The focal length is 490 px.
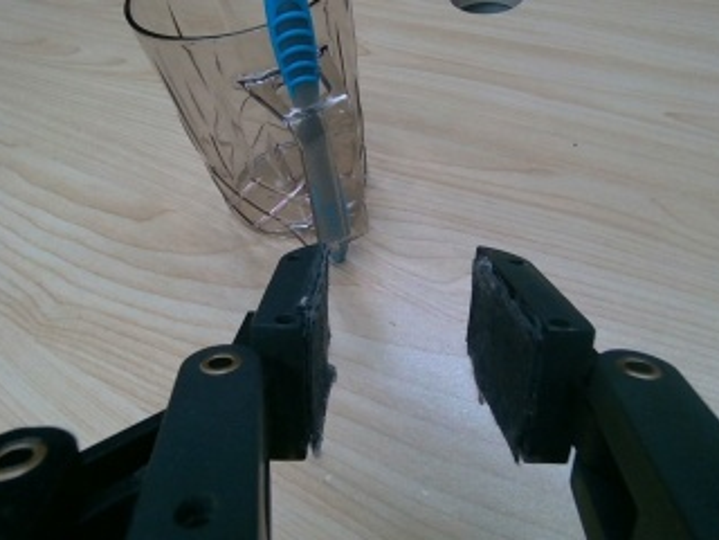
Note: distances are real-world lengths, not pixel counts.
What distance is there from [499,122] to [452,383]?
0.490 ft

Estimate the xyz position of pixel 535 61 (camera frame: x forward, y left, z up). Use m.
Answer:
(0.285, -0.103, 0.122)

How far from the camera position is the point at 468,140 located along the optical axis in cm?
25.3

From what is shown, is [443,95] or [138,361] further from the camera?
[443,95]

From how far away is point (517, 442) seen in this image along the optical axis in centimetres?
8.1

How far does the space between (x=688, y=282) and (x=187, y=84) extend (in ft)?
0.656

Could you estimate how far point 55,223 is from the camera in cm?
25.4

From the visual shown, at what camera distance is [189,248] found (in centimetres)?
23.3

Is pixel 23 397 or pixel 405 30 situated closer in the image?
pixel 23 397

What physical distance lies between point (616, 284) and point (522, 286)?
0.132 m

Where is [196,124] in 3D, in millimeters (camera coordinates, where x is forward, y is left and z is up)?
(179, 60, 53)

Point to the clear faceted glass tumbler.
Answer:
(223, 124)

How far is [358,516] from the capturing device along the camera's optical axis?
0.514ft

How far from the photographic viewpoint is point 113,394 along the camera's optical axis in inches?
7.59

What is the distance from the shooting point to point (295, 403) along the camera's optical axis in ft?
0.256

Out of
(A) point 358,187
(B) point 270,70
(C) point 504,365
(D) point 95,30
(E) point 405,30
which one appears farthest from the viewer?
(D) point 95,30

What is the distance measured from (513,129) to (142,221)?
197 millimetres

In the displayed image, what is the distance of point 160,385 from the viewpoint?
0.192 m

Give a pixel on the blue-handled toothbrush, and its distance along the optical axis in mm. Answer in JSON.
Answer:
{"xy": [306, 124], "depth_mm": 145}
